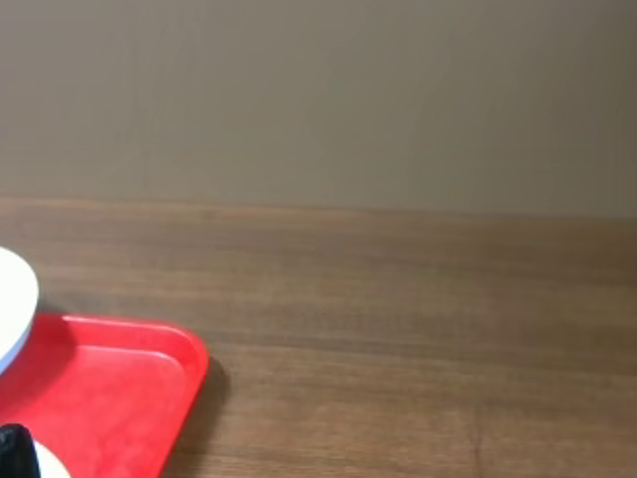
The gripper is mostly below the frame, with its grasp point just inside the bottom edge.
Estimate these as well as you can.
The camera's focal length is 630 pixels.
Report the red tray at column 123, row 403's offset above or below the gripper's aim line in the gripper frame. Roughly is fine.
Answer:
17 centimeters down
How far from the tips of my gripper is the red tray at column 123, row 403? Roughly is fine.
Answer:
30 centimeters
